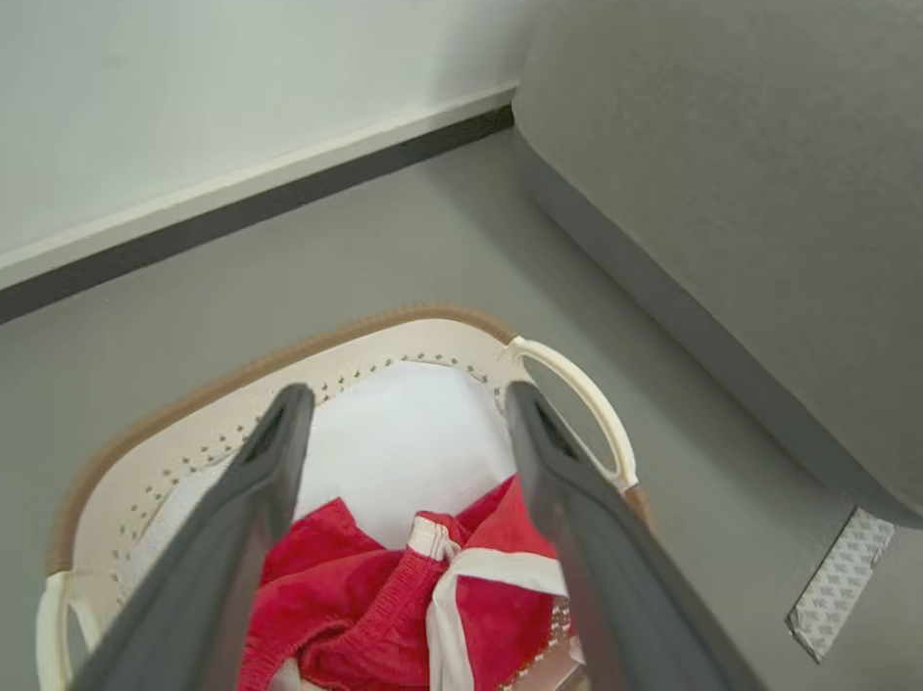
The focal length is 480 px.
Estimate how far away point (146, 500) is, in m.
0.292
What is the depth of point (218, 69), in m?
0.390
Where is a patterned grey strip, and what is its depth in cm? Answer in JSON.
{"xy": [840, 584], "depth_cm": 42.6}
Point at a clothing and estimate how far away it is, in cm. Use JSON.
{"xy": [369, 603], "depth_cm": 27.1}
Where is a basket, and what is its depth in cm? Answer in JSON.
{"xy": [182, 437], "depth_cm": 28.6}
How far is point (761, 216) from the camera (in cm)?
34.7
